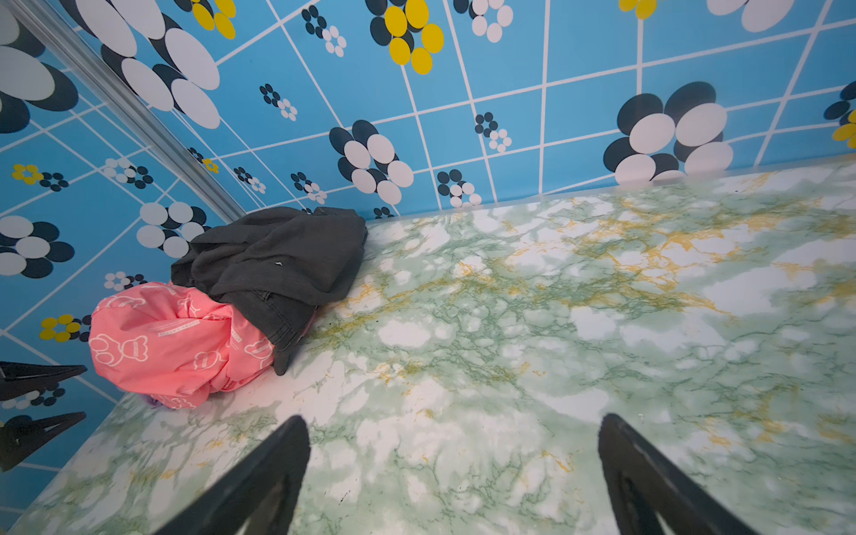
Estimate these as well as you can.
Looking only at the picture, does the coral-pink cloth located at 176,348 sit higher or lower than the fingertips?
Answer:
Higher
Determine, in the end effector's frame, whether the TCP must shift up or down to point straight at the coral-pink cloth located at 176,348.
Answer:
Down
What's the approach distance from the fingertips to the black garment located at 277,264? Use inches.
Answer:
Approximately 13.3in
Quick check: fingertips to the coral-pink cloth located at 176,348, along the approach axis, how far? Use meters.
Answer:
Approximately 0.226m
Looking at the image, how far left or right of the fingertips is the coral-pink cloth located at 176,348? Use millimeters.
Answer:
Left by 337mm
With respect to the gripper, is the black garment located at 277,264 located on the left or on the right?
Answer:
Left
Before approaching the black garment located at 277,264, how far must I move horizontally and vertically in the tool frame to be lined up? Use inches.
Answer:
Left by 10.1in and down by 4.7in
